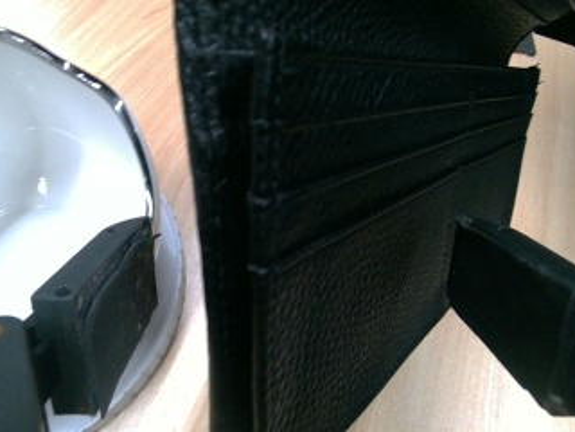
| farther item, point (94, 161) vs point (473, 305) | Point (94, 161) |
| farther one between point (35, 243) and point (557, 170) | Point (557, 170) |
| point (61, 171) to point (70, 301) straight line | 153 mm |
